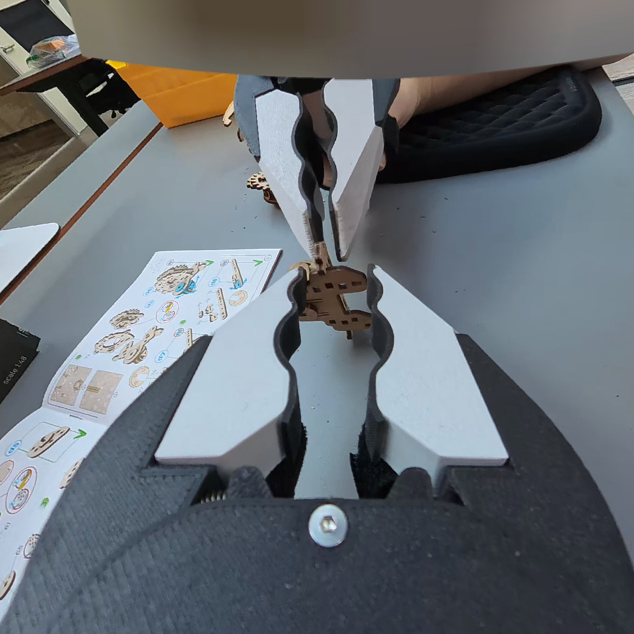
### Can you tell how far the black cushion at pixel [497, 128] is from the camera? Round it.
Maybe 22 centimeters.

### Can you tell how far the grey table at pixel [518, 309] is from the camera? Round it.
Maybe 17 centimeters.

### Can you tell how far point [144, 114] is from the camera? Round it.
Maybe 62 centimeters.

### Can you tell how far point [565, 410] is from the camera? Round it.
Maybe 14 centimeters.

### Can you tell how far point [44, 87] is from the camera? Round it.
Maybe 191 centimeters.

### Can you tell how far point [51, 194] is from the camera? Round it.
Maybe 53 centimeters.

